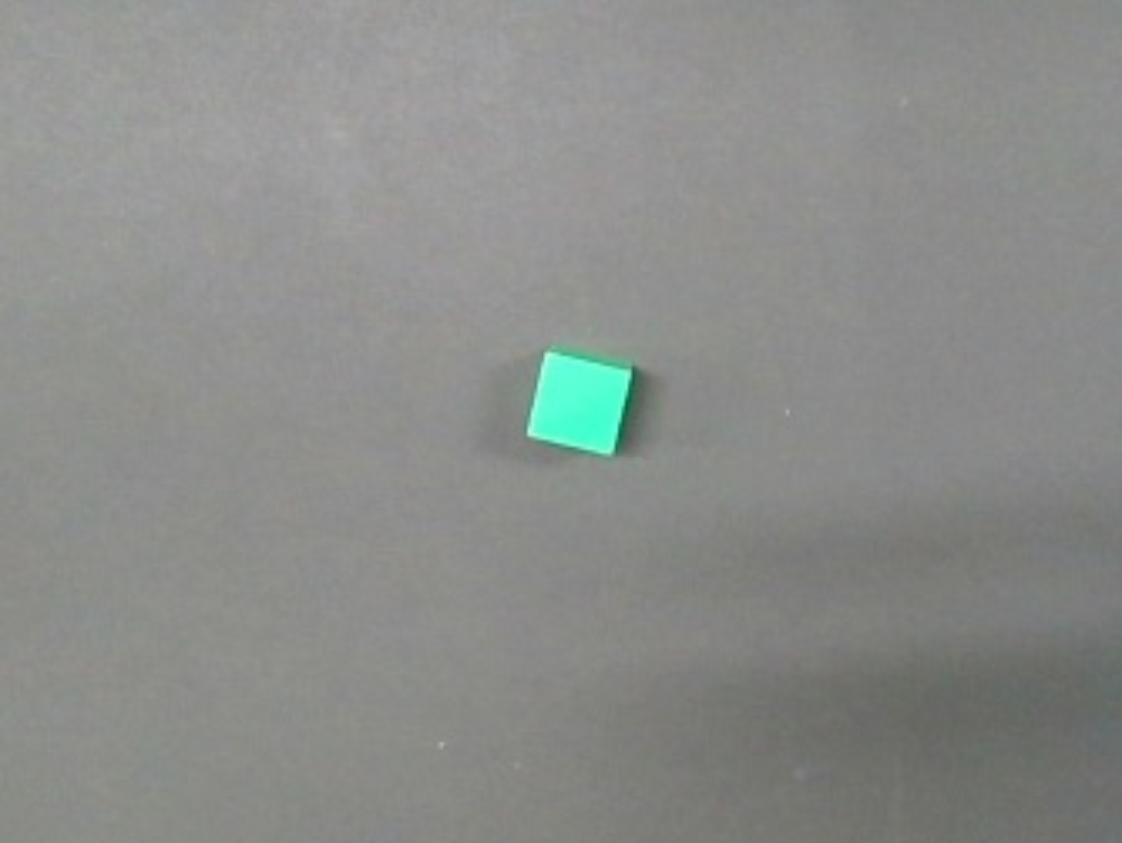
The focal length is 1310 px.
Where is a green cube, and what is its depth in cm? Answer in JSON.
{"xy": [576, 408], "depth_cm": 54.2}
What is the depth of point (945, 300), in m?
0.55
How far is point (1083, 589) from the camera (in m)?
0.56
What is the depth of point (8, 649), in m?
0.57
